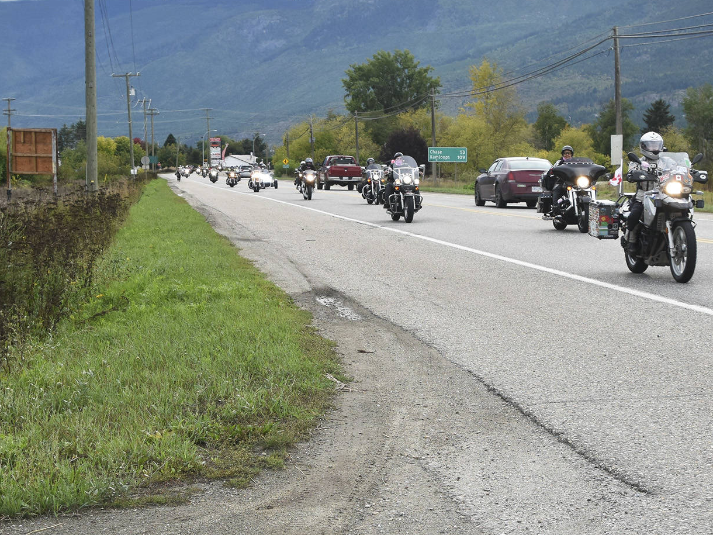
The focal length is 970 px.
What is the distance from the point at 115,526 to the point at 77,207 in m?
14.8

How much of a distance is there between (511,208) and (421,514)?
26.8 metres

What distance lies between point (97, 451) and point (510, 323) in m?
4.97

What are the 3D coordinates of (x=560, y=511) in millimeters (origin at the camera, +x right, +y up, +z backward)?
(898, -1069, -4280)

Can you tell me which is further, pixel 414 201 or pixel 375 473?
pixel 414 201

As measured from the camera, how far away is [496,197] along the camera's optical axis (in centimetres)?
3090

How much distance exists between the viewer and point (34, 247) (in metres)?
10.7

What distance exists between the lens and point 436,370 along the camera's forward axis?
733 centimetres

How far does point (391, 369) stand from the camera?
7.43 m

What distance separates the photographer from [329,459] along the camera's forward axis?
16.9 feet

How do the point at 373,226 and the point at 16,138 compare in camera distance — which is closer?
the point at 373,226

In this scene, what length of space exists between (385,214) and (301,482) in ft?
76.3

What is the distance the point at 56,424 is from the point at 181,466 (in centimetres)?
107

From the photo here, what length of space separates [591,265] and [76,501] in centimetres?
1020

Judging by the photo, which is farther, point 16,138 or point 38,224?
point 16,138

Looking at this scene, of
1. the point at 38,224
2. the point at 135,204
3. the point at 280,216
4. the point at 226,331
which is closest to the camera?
the point at 226,331

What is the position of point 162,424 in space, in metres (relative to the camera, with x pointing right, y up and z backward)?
(-1.10, -0.89, -5.61)

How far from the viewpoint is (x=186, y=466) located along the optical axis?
493 cm

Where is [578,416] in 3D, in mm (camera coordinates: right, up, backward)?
(1336, -897, -5842)

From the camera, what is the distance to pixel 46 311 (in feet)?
31.2

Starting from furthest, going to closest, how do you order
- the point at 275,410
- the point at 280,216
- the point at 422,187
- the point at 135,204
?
the point at 422,187
the point at 135,204
the point at 280,216
the point at 275,410

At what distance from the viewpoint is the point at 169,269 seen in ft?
43.5

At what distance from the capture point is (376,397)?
6537 millimetres
